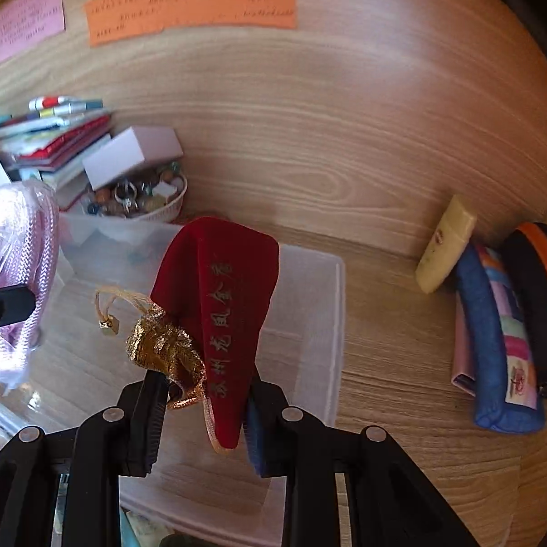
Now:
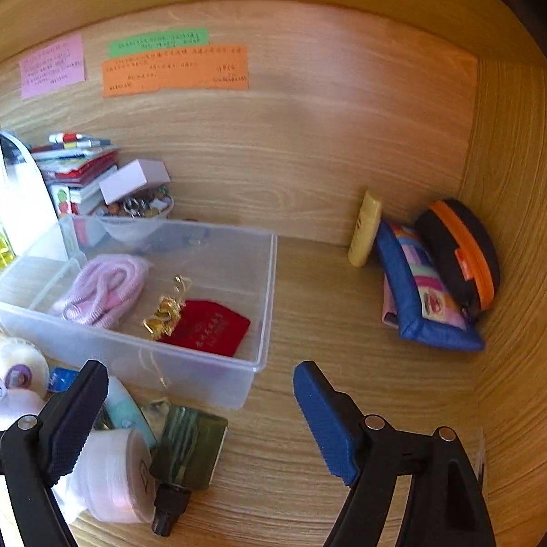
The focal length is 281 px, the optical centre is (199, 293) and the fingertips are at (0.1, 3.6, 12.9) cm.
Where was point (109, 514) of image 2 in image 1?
out of view
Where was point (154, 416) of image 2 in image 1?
[143, 527]
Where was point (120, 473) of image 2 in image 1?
out of view
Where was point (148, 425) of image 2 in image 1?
[136, 537]
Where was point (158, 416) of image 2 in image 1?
[148, 528]
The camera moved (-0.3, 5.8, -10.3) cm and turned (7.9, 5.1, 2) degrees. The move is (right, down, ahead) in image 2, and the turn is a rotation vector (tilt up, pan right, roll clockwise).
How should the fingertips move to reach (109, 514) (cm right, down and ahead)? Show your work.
In image 1: out of view, so can't triangulate
Depth by eye ≈ 11.4 cm
Right of the camera ≈ -5.0 cm
Down from the camera ≈ 12.3 cm
From the fingertips = (right, down, depth) - fingertips = (-5.0, 12.3, 11.4) - (0.1, 3.6, 12.9) = (-5.1, 8.7, -1.5) cm
Between the fingers? no
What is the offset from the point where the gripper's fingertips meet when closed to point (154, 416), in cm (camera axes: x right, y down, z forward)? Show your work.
In image 1: (143, 527)
Lens distortion: too large to triangulate
Depth by eye ≈ 20.1 cm
Right of the camera ≈ -3.5 cm
Down from the camera ≈ 9.6 cm
From the fingertips = (right, down, depth) - fingertips = (-3.5, 9.6, 20.1) - (0.1, 3.6, 12.9) = (-3.6, 6.0, 7.2) cm
Between the fingers? no
